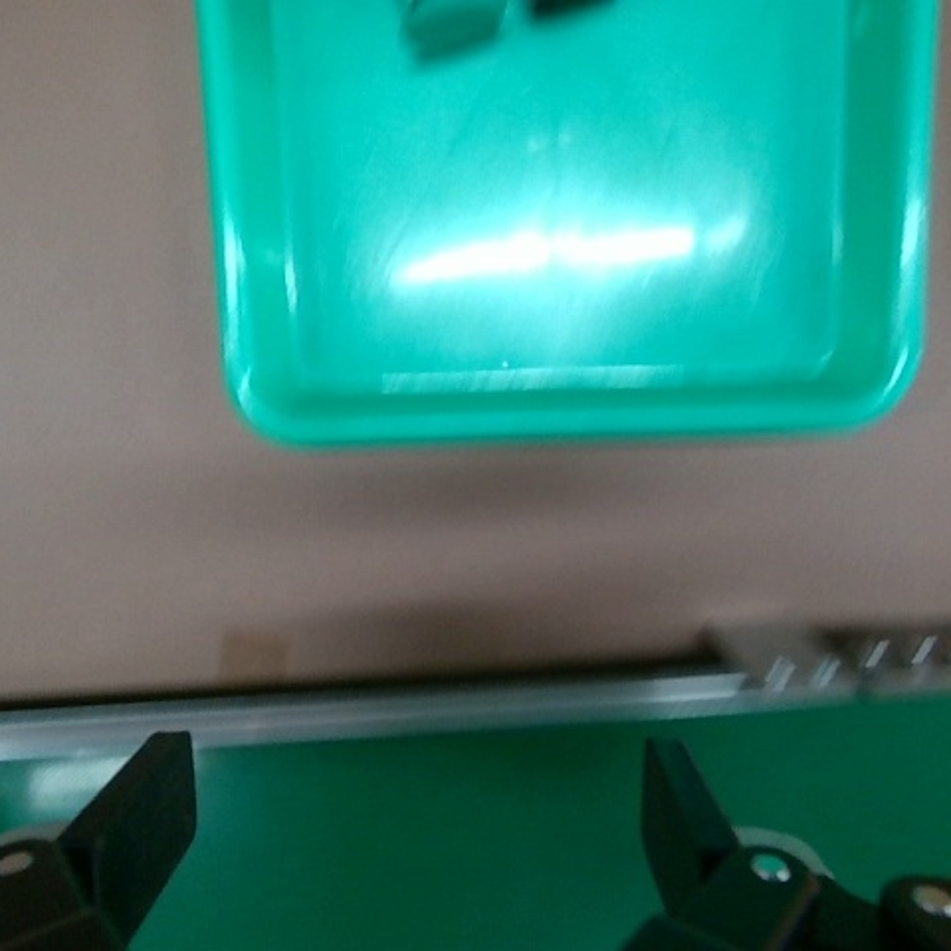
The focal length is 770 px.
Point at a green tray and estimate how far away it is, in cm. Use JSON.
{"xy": [627, 216], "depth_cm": 29.2}
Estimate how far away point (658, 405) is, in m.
0.28
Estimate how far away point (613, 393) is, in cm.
29.4
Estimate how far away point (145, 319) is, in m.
0.31
